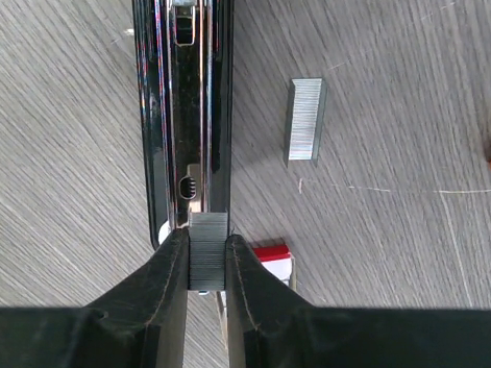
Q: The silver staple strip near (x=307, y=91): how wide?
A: 1.5 cm
